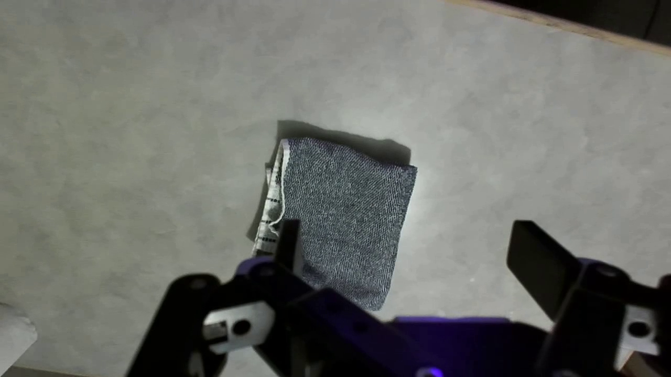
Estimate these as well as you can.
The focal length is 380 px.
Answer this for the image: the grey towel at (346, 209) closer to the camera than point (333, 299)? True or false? False
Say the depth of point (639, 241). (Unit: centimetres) Around 63.0 cm
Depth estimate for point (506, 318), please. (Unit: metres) Around 0.688 m
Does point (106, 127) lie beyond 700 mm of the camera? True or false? False
